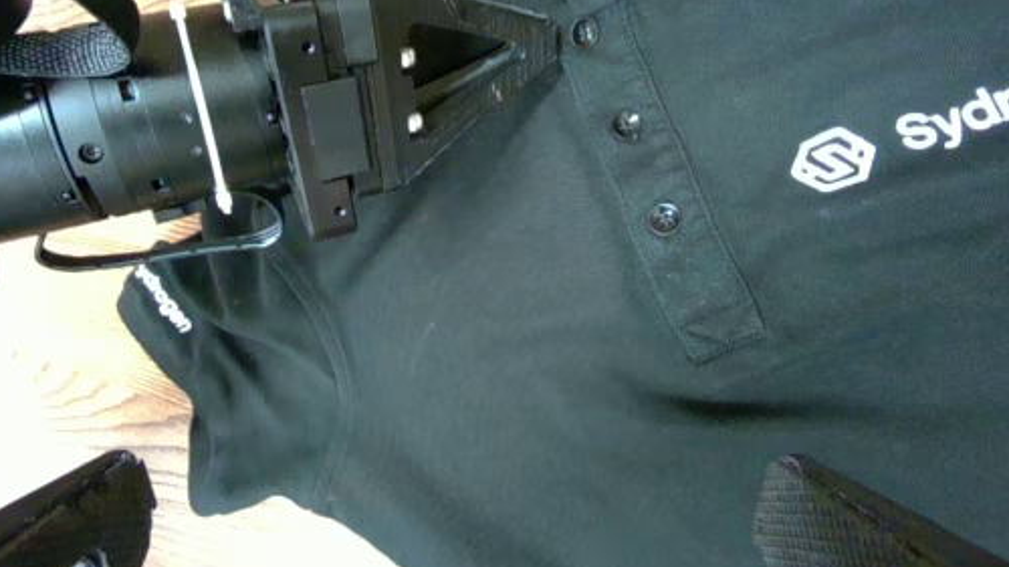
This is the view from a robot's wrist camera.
The side of the image the dark fabric seen at (515,378) must move toward to reach the white logo seen at (834,158) is the right.
Vertical direction of the white logo seen at (834,158) from the dark fabric seen at (515,378) in the frame: up
